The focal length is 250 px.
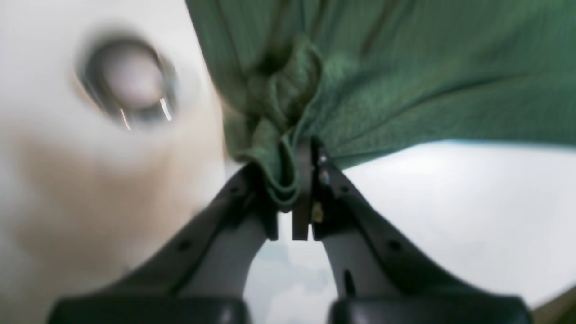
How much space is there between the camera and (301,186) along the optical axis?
0.320ft

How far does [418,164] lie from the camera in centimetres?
19.8

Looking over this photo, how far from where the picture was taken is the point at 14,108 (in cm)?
19.9

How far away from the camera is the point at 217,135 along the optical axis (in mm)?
197

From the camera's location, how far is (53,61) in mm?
197

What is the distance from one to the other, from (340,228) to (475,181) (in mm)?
178

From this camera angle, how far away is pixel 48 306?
8.34 inches

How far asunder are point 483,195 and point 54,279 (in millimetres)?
373

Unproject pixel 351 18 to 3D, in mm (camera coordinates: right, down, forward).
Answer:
(42, -105, 176)

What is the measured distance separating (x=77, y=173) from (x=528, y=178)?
37.3 cm

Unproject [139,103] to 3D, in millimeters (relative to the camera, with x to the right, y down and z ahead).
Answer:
(-113, -45, 179)

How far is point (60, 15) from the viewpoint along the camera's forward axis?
195 millimetres

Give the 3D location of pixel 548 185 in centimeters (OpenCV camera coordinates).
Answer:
(21.1, 1.7, 19.8)

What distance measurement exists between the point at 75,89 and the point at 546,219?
405mm

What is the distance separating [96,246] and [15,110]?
13.2 cm

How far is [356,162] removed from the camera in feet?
0.632

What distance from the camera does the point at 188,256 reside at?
58 millimetres

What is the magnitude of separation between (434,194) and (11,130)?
14.04 inches
